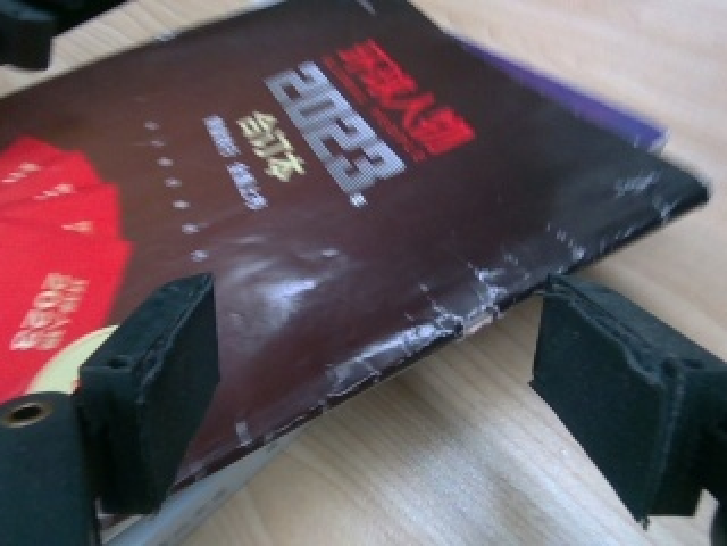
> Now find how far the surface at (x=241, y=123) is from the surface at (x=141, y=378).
That's roughly 13.9 cm.
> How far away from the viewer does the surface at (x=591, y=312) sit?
I'd estimate 8.3 cm.
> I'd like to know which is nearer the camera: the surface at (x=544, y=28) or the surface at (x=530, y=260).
The surface at (x=530, y=260) is nearer.
